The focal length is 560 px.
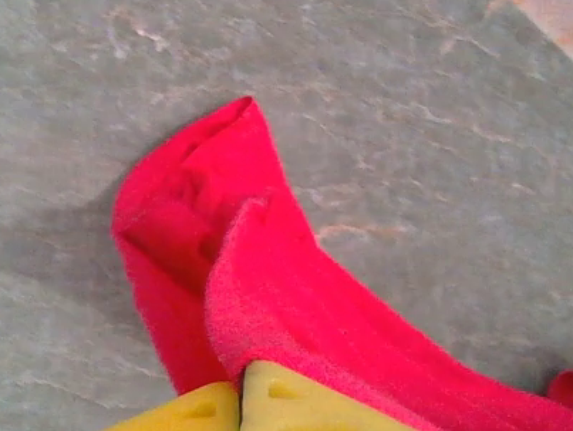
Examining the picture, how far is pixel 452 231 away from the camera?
1.511 ft

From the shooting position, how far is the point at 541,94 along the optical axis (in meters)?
0.529

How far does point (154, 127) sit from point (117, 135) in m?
0.023

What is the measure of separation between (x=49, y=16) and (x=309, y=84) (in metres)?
0.173

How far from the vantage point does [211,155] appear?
1.044ft

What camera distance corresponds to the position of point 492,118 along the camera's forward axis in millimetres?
490

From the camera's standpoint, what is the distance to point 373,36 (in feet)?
1.358

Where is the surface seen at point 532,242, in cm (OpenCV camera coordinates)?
(21.7, 2.3, 51.8)

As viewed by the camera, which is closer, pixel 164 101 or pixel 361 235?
pixel 164 101

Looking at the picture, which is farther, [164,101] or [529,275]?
[529,275]

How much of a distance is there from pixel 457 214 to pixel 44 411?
333mm

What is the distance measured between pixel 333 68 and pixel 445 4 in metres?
0.135

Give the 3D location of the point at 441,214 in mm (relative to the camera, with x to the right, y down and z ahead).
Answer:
(121, -2, 453)

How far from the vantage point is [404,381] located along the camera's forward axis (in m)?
0.382

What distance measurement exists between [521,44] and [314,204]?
27.3cm

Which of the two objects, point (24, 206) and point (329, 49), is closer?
point (24, 206)

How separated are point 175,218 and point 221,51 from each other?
0.116 metres

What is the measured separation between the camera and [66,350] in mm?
291

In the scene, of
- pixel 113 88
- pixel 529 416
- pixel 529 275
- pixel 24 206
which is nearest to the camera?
pixel 24 206

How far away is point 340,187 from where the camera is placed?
0.396 meters

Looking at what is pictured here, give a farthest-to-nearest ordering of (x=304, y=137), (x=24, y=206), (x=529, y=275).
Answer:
(x=529, y=275), (x=304, y=137), (x=24, y=206)

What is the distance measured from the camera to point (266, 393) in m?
0.083

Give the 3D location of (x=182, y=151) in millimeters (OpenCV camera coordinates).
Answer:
(-60, -37, 315)
